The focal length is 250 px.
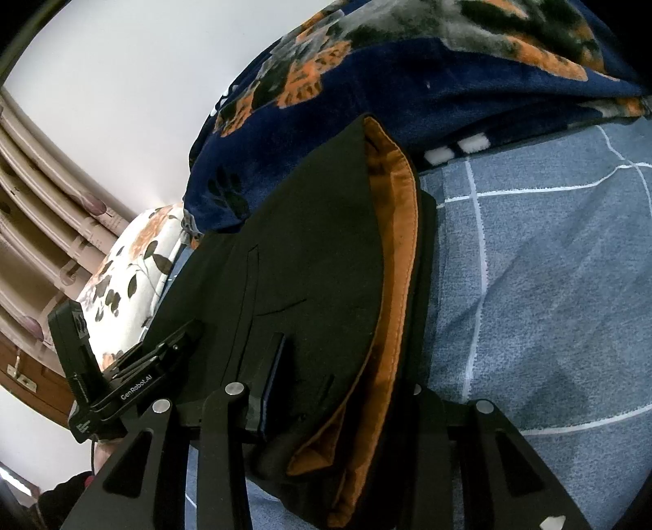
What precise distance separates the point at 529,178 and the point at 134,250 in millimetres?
834

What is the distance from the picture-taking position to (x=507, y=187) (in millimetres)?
133

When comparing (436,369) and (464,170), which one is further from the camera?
(464,170)

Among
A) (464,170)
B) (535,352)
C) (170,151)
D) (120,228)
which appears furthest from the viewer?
(120,228)

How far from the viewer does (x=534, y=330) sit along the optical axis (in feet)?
0.295

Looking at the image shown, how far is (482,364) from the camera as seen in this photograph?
0.332 feet

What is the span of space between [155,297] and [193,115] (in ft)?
1.455

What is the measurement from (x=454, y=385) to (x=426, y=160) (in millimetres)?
178

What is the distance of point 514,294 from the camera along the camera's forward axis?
106 millimetres

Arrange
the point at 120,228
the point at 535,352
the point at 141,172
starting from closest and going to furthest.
the point at 535,352 < the point at 141,172 < the point at 120,228

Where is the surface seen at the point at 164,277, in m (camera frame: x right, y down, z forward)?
(-0.384, 0.001, 0.512)

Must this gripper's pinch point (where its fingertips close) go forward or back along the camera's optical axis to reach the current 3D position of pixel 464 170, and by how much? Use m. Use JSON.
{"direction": "forward", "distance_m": 0.035}

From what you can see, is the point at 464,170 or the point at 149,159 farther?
the point at 149,159

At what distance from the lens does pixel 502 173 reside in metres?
0.140

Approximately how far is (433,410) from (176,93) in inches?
26.84

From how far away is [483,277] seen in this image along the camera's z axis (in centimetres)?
12.2

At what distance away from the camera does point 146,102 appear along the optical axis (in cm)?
39.9

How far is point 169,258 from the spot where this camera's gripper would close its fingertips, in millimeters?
554

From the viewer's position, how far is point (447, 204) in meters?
0.162

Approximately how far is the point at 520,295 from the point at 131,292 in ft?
2.296

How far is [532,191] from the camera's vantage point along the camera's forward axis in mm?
118

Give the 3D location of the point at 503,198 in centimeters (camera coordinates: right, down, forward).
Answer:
(12.1, -5.4, 13.3)

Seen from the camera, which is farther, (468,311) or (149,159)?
(149,159)

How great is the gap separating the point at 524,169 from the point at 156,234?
74.7 cm

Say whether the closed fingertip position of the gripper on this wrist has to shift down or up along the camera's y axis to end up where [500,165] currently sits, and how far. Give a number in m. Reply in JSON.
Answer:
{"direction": "up", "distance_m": 0.122}

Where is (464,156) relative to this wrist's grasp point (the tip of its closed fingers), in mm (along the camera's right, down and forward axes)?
(116, -138, 41)

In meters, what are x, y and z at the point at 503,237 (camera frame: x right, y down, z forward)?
(0.108, -0.024, 0.123)
